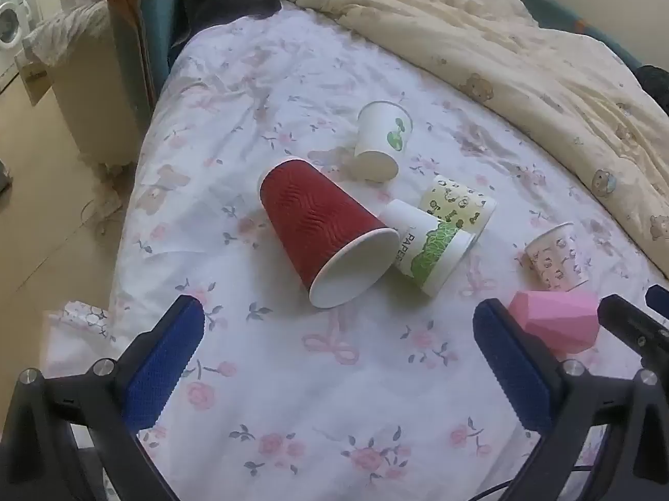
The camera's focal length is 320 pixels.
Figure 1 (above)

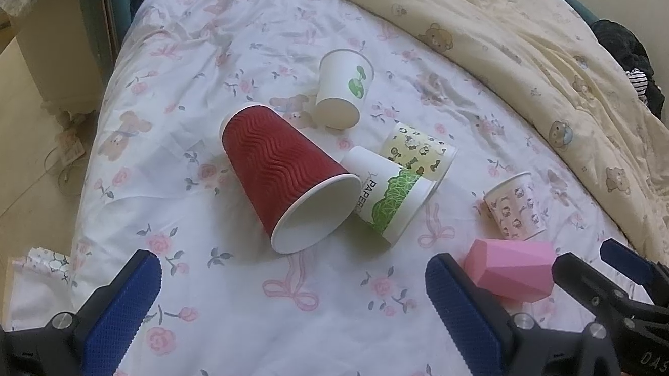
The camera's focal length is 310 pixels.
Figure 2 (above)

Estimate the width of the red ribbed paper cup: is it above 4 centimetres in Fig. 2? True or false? true
